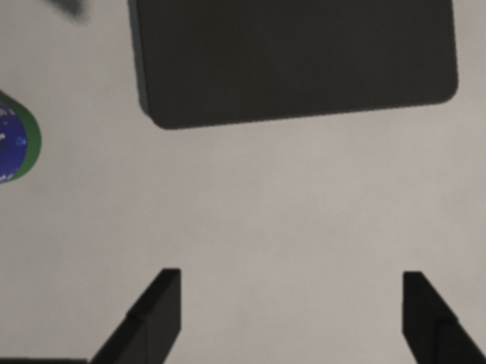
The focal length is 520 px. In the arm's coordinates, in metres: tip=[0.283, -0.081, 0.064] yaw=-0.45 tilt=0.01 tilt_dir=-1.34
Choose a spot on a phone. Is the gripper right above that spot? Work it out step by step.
Phone: pixel (299, 41)
Where the gripper would land: (290, 205)
Offset right in the picture ≈ 0.004 m
Offset up in the picture ≈ 0.085 m
Picture right, in the arm's axes = (cos(yaw), sin(yaw)) = (cos(-0.45), sin(-0.45)) = (0.900, -0.435)
Picture up, in the arm's axes = (-sin(yaw), cos(yaw)) = (0.435, 0.900)
Move = offset right × picture right + offset up × picture up = 0.004 × (0.900, -0.435) + 0.085 × (0.435, 0.900) = (0.041, 0.075) m
New position = tip + move = (0.283, -0.081) + (0.041, 0.075) = (0.324, -0.006) m
Distance to move = √(0.041² + 0.075²) = 0.085 m
Lined up (within 0.02 m)? 0.085 ≥ 0.02, so no
